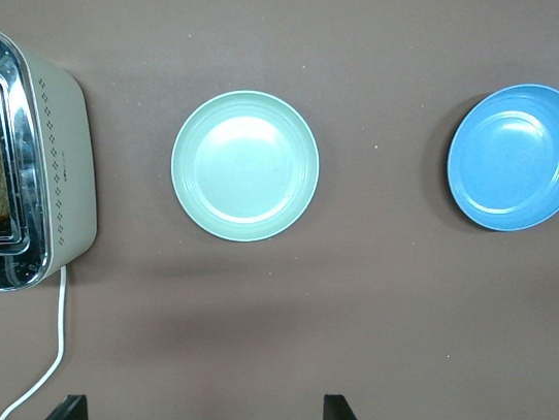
Operator: Where should a robot be, right or left of the blue plate at column 502, row 170, to pull it away from the side edge of the picture it's nearest?
Robot: Left.
Operator: Suppose you trimmed away the left half of the picture. Would most of the blue plate at column 502, row 170 remain?
Robot: Yes.
